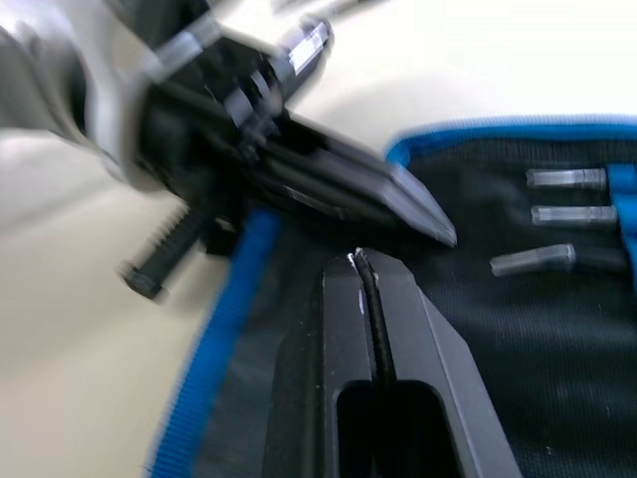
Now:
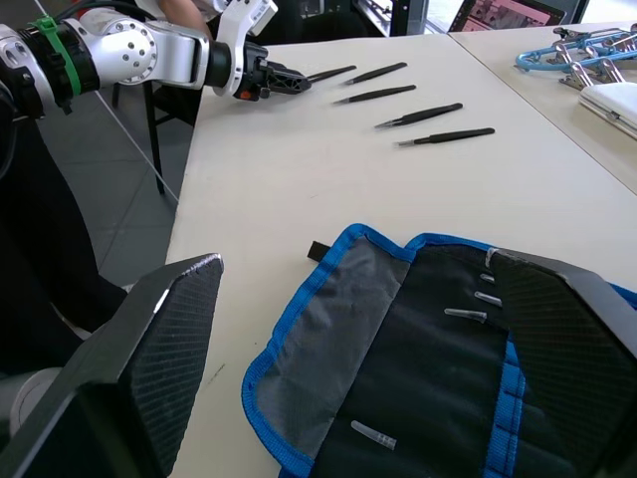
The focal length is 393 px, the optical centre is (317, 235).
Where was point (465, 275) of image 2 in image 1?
[500, 186]
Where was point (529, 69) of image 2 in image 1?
out of view
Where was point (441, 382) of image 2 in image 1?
[554, 436]
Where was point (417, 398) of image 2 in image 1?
out of view
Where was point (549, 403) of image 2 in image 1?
on the gripper
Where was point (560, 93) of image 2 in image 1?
out of view
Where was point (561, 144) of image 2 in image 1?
out of view
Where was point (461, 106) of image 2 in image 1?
out of view
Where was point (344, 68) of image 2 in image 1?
out of view
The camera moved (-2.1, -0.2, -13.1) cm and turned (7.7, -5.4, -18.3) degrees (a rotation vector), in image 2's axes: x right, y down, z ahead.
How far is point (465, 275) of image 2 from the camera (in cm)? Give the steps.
Same point in image 1: (500, 186)
Lens distortion: small
Corrected for the turn = (500, 186) rotated by (-7.7, 5.4, 18.3) degrees = (545, 306)
Parallax in x = 545 - 465 = 80 px
Pixels from centre = 545 - 317 = 228 px
Depth = (focal length · move right - pixels from centre · move ahead) / parallax = (393 · (-2.1) - 228 · (-13.1)) / 80 = (-825.3 - (-2986.8)) / 80 = 2161.5 / 80 = 27.0 cm
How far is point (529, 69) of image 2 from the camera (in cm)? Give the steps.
Same point in image 1: out of view, so can't triangulate
Depth ≈ 52.4 cm
